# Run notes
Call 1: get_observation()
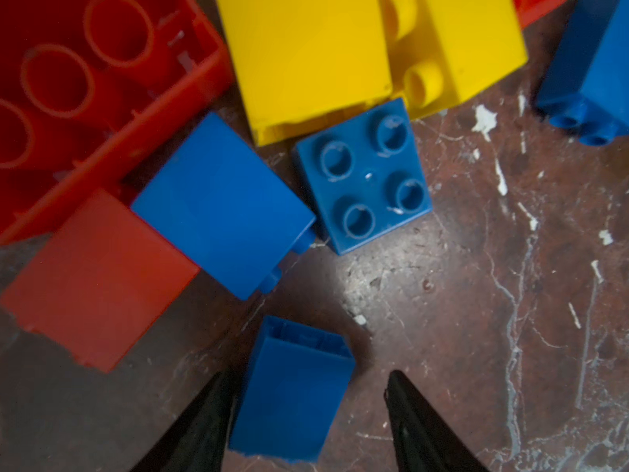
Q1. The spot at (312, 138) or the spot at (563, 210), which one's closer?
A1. spot at (312, 138)

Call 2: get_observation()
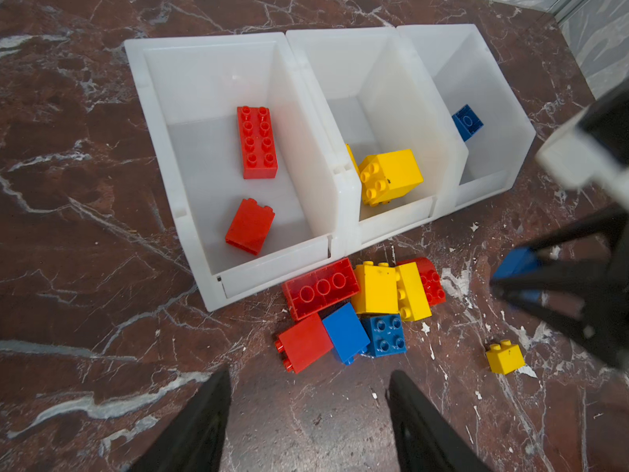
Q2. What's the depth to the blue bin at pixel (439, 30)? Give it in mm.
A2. 290

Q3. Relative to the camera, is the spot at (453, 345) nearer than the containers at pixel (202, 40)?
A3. Nope

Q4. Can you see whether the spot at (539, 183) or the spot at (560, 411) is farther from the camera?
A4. spot at (539, 183)

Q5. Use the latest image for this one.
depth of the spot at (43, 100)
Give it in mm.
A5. 227

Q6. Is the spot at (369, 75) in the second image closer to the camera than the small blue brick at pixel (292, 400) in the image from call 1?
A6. Nope

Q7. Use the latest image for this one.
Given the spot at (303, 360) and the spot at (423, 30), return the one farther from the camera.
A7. spot at (423, 30)

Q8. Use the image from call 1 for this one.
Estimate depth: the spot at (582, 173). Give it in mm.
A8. 112

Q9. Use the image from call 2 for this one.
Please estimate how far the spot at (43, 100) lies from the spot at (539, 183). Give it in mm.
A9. 595

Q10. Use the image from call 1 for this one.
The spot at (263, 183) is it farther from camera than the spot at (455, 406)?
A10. Nope

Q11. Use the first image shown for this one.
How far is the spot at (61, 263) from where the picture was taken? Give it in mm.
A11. 66

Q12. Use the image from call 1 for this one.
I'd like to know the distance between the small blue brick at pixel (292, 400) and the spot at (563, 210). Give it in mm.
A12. 130

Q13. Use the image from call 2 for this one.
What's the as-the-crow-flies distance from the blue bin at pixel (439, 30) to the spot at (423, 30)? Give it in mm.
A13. 25

